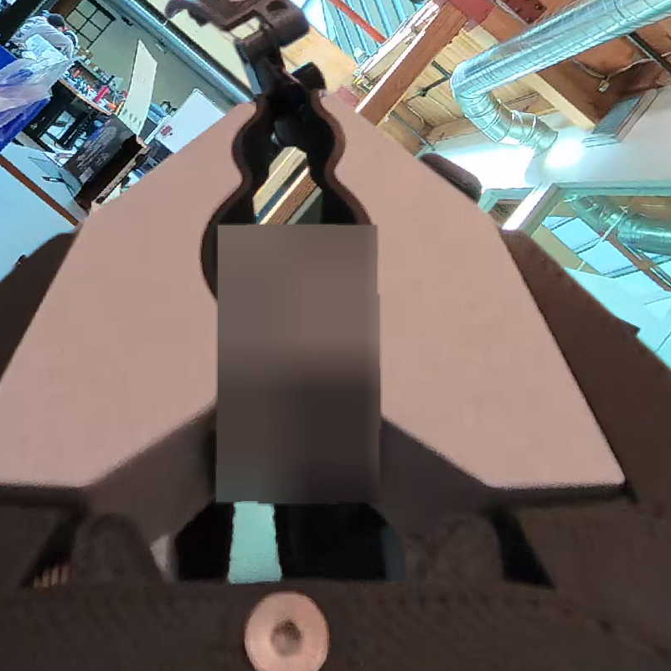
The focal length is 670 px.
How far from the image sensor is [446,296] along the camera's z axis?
0.282 feet

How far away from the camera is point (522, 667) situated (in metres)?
0.056

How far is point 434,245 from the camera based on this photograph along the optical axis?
0.093 meters

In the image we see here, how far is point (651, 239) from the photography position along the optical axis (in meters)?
4.625

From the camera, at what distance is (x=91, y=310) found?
82mm

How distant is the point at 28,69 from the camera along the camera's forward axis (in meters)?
0.591

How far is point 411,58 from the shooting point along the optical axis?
417.1cm

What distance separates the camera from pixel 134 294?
84mm
